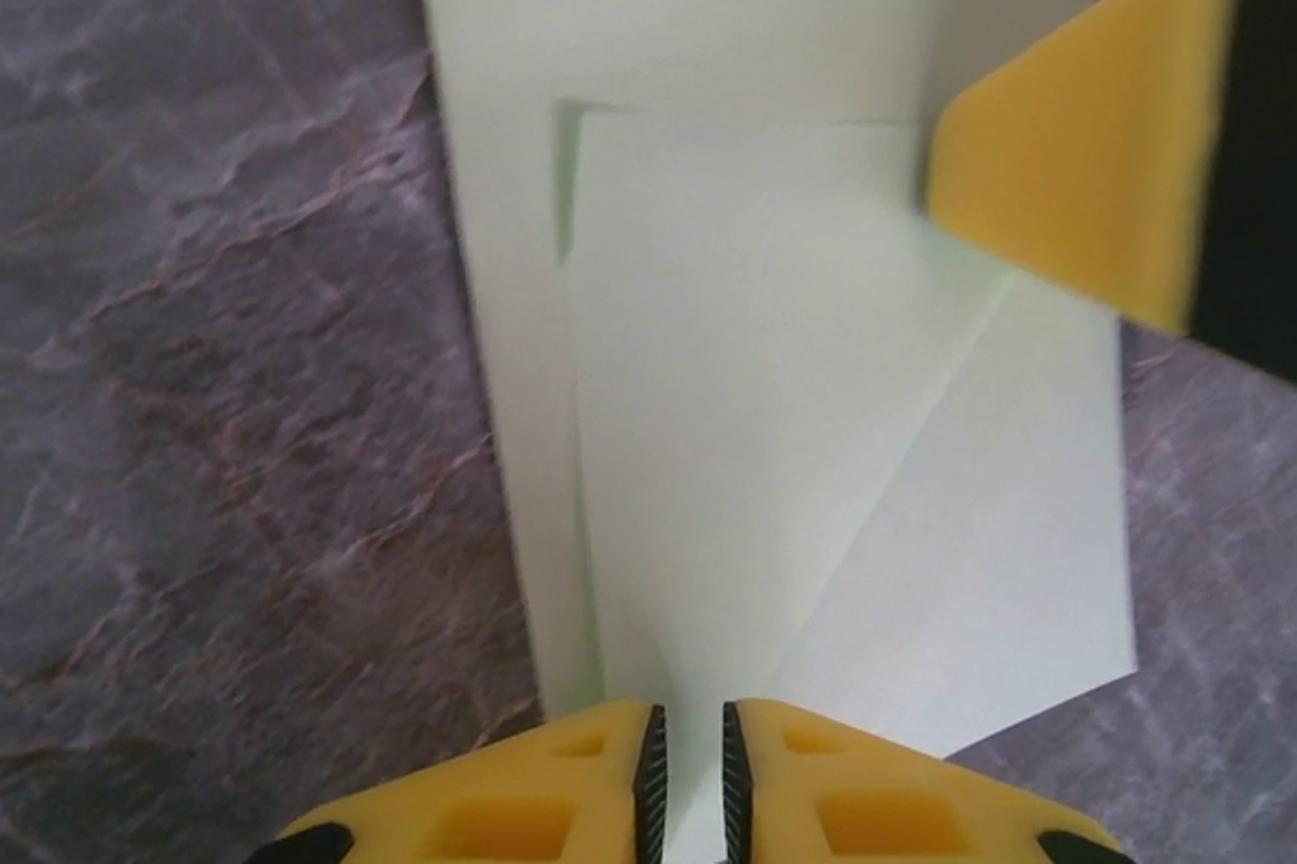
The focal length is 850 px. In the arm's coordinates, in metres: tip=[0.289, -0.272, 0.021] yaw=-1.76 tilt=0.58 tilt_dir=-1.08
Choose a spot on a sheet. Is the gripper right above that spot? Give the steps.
Sheet: at (735, 440)
Going straight down, the gripper lands at: (657, 705)
Offset right in the image ~ 0.010 m
Offset up in the image ~ 0.031 m
Image right, in the arm's axes = (cos(yaw), sin(yaw)) = (cos(-1.76), sin(-1.76)) = (-0.188, -0.982)
Image up, in the arm's axes = (-sin(yaw), cos(yaw)) = (0.982, -0.188)
Move = offset right * image right + offset up * image up = 0.010 * (-0.188, -0.982) + 0.031 * (0.982, -0.188) = (0.029, -0.016) m
Target = tip + move = (0.289, -0.272) + (0.029, -0.016) = (0.318, -0.288) m
Distance to move = sqrt(0.029**2 + (-0.016)**2) = 0.033 m
Lined up (within 0.02 m)? 0.033 >= 0.02, so no
